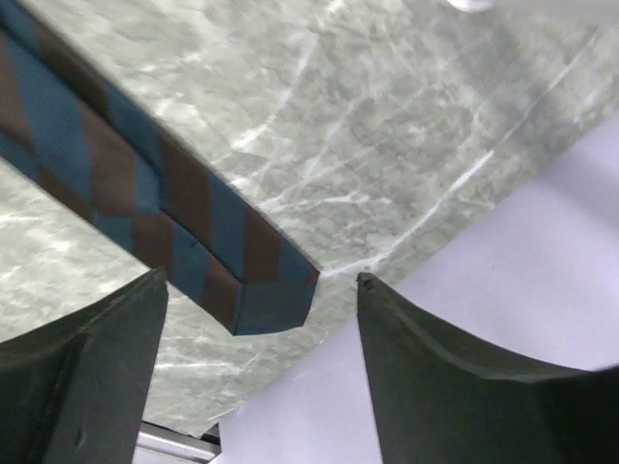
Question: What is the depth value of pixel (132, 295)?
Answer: 11.5 centimeters

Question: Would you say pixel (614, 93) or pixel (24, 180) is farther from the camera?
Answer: Pixel (614, 93)

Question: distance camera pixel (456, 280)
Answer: 29.4 centimeters

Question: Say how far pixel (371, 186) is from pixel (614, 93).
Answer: 15.0 centimeters

